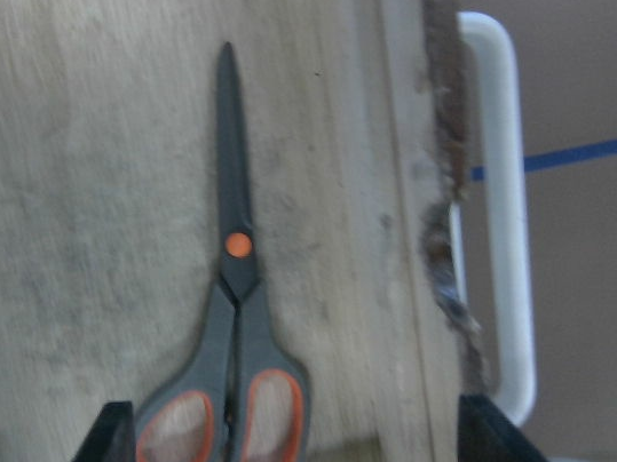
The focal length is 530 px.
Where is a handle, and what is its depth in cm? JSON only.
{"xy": [485, 37], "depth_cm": 18.3}
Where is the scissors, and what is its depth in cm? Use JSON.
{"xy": [183, 429], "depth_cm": 22.9}
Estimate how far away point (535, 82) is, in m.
0.328
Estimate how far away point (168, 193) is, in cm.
21.4
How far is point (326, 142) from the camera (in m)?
0.221
